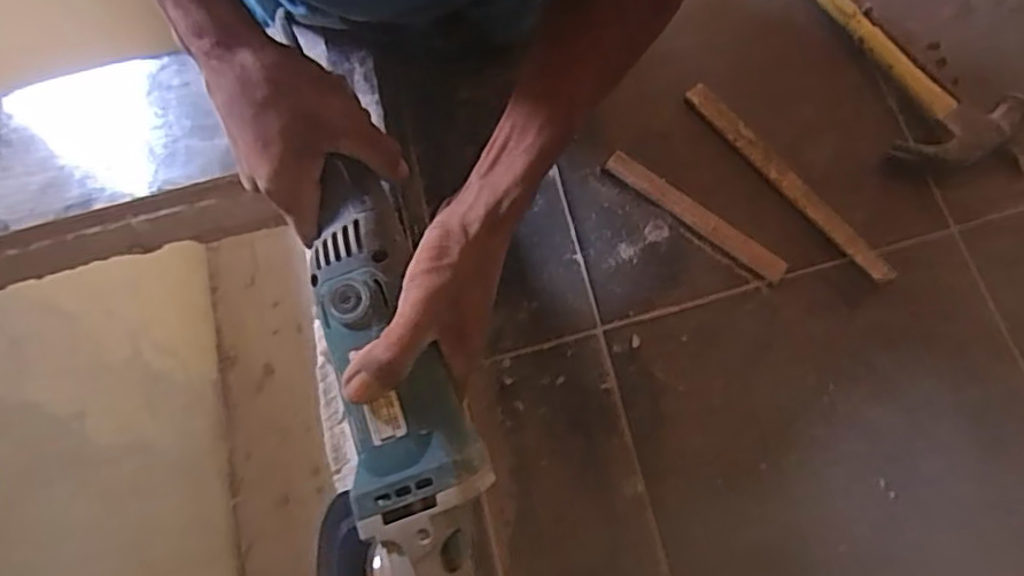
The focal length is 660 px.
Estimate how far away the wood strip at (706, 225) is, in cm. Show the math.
Edges: (607, 160), (782, 277)
Actual size ≈ 17.4 cm
Size in the image = √((782 - 607)² + (277 - 160)²) = 211 px
Distance from the camera = focal length × actual size / size in the image = 660 × 17.4 / 211 = 54.4 cm
